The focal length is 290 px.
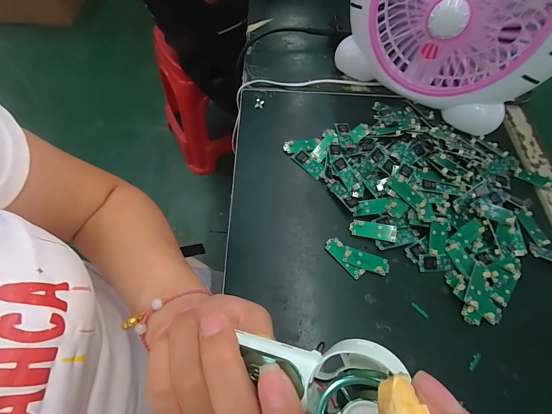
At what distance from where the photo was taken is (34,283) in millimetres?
156

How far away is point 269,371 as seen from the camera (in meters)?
0.113

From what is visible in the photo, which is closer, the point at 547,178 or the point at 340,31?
the point at 547,178

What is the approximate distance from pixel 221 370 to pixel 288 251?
21.6 centimetres

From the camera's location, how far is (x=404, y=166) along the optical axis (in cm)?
34.5

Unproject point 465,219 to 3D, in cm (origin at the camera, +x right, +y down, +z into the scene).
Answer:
(22.6, 1.5, 34.3)

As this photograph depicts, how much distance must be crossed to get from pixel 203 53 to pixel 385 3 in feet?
1.800

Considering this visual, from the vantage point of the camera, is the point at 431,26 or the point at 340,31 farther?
the point at 340,31

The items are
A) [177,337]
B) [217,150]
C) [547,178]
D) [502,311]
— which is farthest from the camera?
[217,150]

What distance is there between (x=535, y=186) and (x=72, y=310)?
50.9 centimetres

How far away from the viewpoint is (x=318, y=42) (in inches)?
19.28

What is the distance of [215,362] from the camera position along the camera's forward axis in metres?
0.117

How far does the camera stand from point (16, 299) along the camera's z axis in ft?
0.484

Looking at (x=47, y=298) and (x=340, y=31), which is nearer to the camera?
(x=47, y=298)

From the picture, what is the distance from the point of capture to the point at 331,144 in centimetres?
38.0

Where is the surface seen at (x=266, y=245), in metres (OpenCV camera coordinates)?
(-0.011, 0.044, 0.330)

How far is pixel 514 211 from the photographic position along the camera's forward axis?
1.136 ft

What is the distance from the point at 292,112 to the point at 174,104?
85.2 cm

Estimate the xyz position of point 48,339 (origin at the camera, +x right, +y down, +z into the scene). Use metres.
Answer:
(-0.121, 0.071, 0.153)

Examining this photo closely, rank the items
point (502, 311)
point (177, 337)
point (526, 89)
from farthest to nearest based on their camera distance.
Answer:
point (526, 89), point (502, 311), point (177, 337)

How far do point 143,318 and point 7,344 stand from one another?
74mm

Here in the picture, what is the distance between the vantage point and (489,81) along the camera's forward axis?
34.0 cm

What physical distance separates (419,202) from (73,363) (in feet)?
1.125
